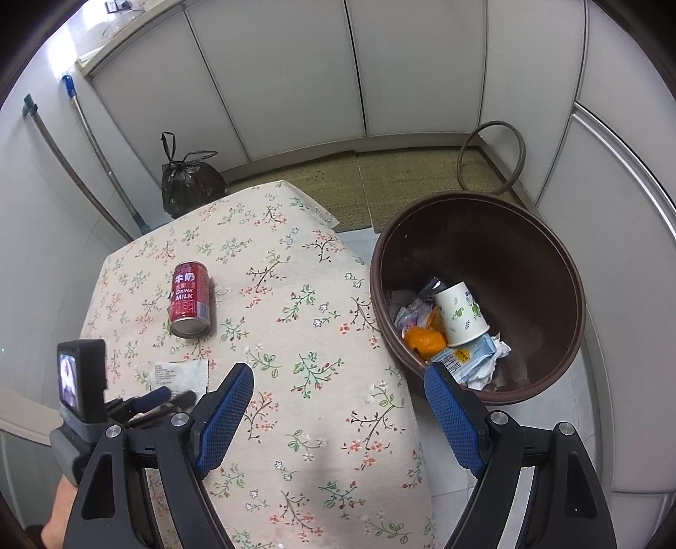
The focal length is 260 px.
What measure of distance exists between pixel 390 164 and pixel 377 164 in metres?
0.044

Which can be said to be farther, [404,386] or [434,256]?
[434,256]

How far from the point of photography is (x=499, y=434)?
2.49 inches

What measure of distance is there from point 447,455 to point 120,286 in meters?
0.689

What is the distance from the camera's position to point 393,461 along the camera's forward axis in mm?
197

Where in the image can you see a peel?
(425, 341)

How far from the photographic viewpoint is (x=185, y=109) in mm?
540

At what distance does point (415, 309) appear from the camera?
17.72 inches

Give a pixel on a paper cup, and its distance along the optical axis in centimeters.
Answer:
(461, 314), 33.8 centimeters

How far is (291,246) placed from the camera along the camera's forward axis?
1.083 feet

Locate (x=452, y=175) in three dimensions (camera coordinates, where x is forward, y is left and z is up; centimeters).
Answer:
(71.3, -35.9, 38.7)

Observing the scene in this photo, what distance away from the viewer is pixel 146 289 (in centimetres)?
34.4

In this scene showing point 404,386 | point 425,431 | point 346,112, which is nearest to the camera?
point 404,386

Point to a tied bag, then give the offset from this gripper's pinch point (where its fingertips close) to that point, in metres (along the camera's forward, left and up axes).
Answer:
[190,186], offset (0.500, 0.442, 0.364)

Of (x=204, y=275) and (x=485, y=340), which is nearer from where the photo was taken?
(x=204, y=275)

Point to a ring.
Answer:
(492,157)

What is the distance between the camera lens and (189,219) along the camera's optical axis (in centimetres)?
40.4

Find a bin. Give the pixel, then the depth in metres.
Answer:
(477, 237), 0.336 metres

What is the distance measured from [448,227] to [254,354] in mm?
298

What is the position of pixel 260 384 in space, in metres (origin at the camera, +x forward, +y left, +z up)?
(0.252, 0.082, -0.091)

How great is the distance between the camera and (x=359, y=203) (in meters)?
0.704

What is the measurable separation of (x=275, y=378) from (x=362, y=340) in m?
0.098
